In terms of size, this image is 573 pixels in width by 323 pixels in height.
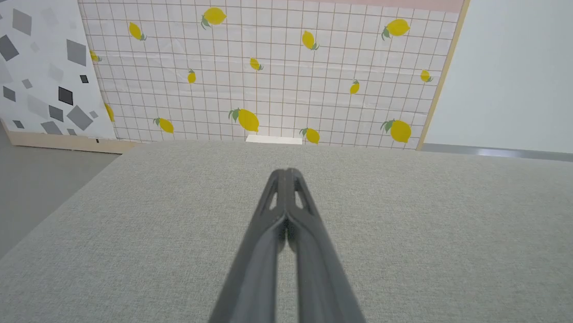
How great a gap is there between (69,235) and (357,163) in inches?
15.89

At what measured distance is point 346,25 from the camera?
79.6 centimetres

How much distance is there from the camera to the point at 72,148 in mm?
1080

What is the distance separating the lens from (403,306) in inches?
8.44

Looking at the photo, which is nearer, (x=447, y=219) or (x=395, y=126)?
(x=447, y=219)

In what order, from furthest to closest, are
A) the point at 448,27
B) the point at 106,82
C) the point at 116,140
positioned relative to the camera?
the point at 116,140 > the point at 106,82 > the point at 448,27

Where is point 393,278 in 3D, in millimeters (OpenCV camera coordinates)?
(99, 109, 235)

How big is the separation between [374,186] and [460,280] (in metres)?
0.149

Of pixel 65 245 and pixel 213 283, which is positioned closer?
pixel 213 283

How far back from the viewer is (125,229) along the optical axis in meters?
0.278

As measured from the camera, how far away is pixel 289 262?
0.243 meters

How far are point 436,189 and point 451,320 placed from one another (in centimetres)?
19.5

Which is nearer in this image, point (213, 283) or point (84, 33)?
point (213, 283)

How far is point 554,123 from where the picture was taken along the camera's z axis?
113.0cm

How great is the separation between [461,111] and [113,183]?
4.291ft

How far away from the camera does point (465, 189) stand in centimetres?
36.5

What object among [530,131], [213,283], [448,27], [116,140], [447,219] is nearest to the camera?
[213,283]

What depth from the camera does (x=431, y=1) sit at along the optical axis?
756 millimetres

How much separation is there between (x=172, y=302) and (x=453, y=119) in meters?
1.297

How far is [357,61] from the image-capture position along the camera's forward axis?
85.0cm

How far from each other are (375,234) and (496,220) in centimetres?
16.2

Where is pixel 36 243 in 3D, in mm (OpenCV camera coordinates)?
(-284, 93, 262)

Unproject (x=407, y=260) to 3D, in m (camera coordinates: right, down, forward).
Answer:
(0.120, 0.098, 0.252)
